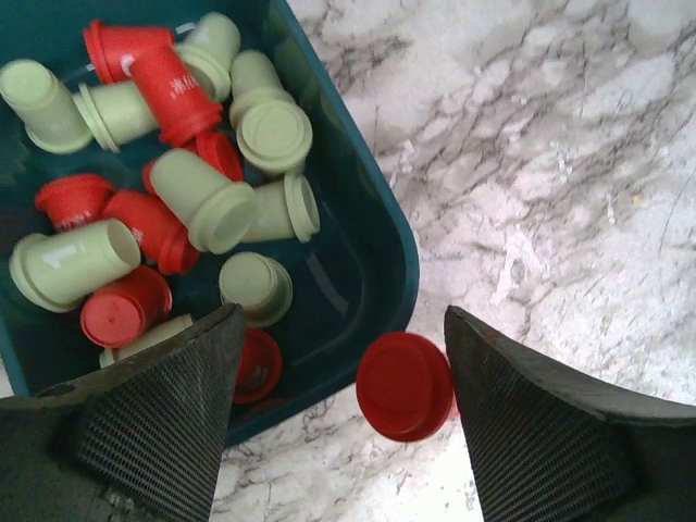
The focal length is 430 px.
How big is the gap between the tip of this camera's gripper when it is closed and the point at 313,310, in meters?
0.08

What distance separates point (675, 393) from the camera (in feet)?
0.73

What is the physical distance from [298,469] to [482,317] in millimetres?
124

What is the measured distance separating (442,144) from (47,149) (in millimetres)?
224

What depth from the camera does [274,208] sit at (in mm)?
207

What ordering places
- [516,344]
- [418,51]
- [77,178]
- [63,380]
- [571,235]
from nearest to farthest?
[516,344], [63,380], [77,178], [571,235], [418,51]

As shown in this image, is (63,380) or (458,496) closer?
(63,380)

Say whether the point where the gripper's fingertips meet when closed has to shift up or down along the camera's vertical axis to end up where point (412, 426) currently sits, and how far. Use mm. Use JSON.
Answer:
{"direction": "down", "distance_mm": 29}

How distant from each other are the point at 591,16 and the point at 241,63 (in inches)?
8.72

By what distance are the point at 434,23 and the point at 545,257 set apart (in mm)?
161

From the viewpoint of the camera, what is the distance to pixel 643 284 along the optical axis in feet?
0.77

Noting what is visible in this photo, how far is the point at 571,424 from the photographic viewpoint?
2.44 inches

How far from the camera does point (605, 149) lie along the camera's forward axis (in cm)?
25.0

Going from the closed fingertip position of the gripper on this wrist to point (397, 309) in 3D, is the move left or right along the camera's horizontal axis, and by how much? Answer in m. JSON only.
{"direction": "right", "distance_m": 0.026}

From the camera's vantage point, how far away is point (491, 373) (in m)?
0.10

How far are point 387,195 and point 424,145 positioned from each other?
0.09 metres

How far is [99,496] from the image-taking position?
69mm

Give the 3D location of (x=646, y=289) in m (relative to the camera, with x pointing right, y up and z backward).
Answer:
(0.166, -0.015, -0.233)

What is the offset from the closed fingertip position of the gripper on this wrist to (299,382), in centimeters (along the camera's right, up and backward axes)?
(-1.7, -4.0, -5.8)

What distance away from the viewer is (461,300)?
232 mm

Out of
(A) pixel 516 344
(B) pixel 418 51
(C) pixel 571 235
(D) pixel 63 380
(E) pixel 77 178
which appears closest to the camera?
(A) pixel 516 344

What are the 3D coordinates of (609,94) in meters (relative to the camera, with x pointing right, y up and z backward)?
(0.160, 0.103, -0.258)

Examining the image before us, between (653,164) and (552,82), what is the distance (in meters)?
0.08

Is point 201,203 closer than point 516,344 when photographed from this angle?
No

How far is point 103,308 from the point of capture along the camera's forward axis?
0.18 meters

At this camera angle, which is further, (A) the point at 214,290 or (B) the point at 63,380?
(A) the point at 214,290

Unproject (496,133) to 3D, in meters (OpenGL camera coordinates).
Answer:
(0.088, 0.077, -0.252)
